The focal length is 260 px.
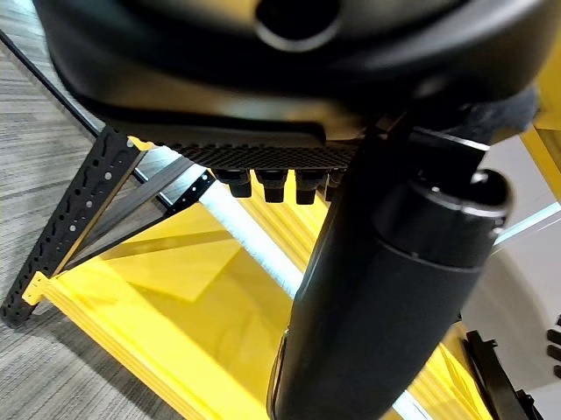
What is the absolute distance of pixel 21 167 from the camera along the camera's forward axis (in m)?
0.684

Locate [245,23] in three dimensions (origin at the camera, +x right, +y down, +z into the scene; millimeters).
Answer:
(-7, -29, 39)

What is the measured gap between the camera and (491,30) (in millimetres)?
39

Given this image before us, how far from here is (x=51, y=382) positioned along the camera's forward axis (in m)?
0.496

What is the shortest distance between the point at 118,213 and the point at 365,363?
52.2 centimetres

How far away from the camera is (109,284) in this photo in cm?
49.3

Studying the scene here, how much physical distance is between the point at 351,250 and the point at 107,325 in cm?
54.1

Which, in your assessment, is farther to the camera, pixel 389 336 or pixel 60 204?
pixel 60 204

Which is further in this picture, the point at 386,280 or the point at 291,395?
the point at 291,395

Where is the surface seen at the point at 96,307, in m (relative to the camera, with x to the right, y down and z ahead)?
(-0.335, 0.151, 0.459)

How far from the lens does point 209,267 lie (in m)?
0.700

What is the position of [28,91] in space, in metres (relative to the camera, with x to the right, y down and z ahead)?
(-0.837, -0.411, 0.832)

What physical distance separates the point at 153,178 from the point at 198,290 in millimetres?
280

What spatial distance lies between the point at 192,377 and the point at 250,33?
599mm

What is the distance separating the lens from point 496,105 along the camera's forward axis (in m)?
0.051

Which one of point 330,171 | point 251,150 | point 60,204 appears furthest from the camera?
point 60,204

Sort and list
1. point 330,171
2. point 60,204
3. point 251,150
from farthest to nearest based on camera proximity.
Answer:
point 60,204 → point 330,171 → point 251,150

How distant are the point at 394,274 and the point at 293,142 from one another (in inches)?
1.55

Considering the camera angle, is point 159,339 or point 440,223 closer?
point 440,223

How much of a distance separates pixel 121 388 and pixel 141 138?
0.717m

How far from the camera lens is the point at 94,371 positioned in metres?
0.555

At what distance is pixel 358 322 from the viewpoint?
71mm

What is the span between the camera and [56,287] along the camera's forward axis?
43.6cm
